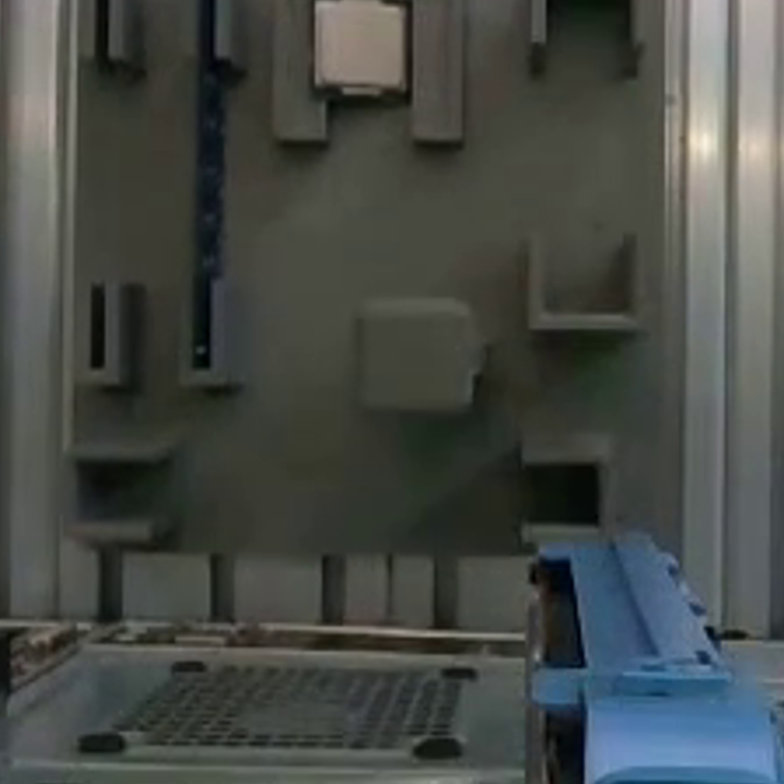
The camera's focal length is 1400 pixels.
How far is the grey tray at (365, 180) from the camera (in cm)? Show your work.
True size ~ 21.2 cm
Edge pixels: (72, 244), (674, 248)
Size in pixels = sqrt((674 - 72)**2 + (248 - 244)**2) = 602 px
Depth = focal length * true size / size in pixels = 1400 * 21.2 / 602 = 49.3 cm
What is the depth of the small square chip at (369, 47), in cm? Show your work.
True size ~ 3.1 cm
Edge pixels: (313, 47), (404, 47)
Size in pixels = 404 - 313 = 91 px
Depth = focal length * true size / size in pixels = 1400 * 3.1 / 91 = 47.7 cm
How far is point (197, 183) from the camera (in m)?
0.475
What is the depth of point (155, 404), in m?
0.479
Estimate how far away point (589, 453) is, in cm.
45.4
